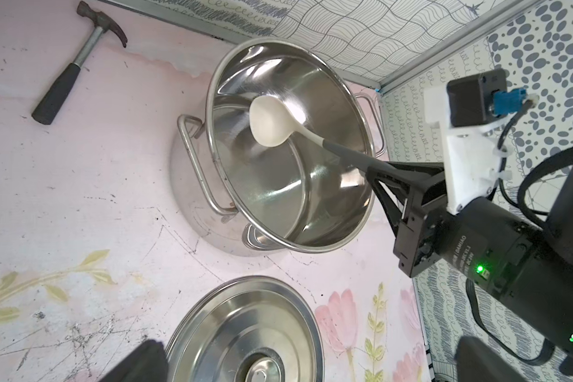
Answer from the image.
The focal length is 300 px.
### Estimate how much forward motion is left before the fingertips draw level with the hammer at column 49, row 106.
11.5in

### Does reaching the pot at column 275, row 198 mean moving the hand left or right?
left

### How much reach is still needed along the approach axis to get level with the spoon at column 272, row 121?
15.9in

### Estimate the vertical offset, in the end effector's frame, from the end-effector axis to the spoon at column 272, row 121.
down 1.8in

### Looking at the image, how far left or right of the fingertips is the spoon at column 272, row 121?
left 2.3in

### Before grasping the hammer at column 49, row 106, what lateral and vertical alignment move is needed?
left 12.0in; up 0.1in

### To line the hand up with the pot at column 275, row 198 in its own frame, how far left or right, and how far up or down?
left 2.4in; down 6.9in

